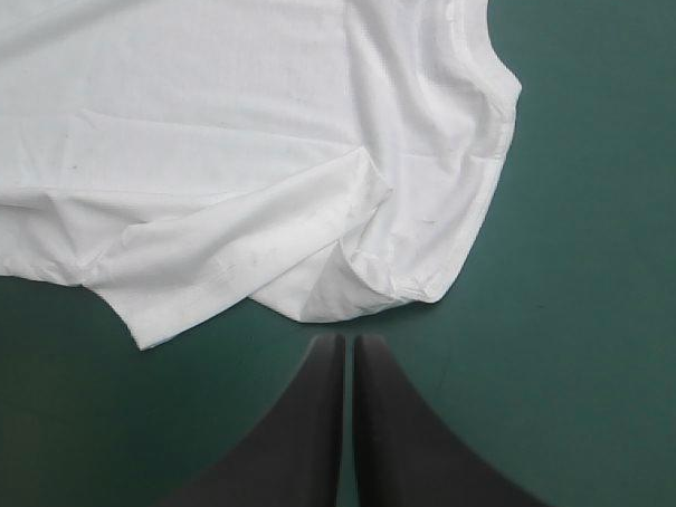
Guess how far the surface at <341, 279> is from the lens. 34.4 cm
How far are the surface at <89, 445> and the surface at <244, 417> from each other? 9.3 cm
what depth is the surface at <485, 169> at 36.0 cm
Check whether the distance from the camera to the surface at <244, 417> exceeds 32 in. nope
